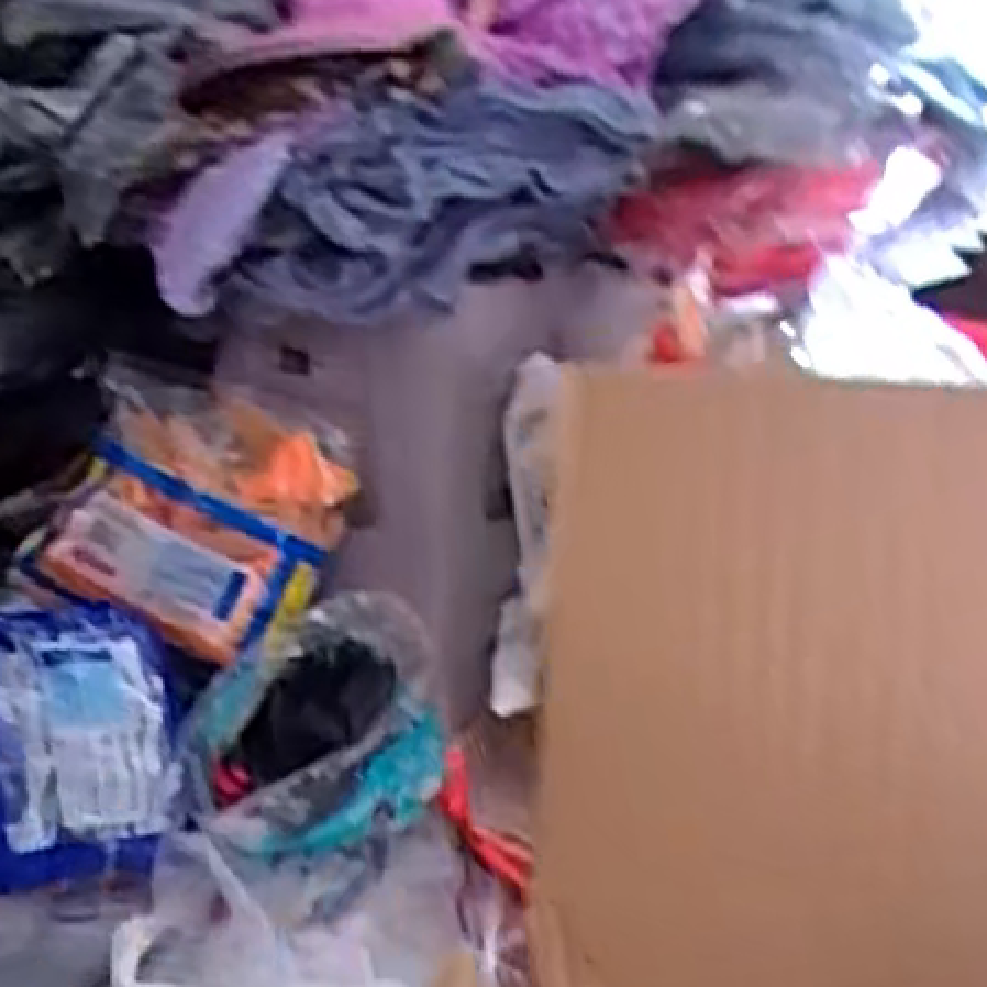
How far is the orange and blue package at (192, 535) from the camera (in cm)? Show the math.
Edges: (89, 459), (321, 573)
Actual size ≈ 22.9 cm
Size in the image = sqrt((321 - 89)^2 + (573 - 459)^2) = 258 px
Focal length ≈ 1420 px
Depth = focal length * actual size / size in the image = 1420 * 22.9 / 258 = 126.0 cm
